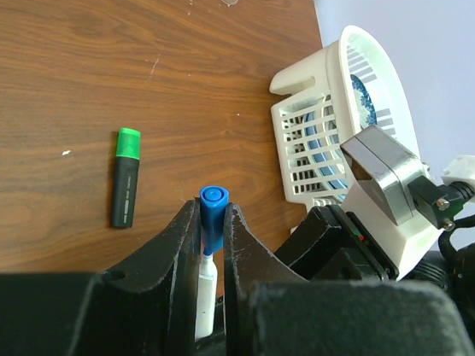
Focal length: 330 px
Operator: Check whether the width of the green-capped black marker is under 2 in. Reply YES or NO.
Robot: YES
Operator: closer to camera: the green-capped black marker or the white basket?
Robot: the green-capped black marker
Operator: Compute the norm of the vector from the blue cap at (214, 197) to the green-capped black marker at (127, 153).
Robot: 9.6 in
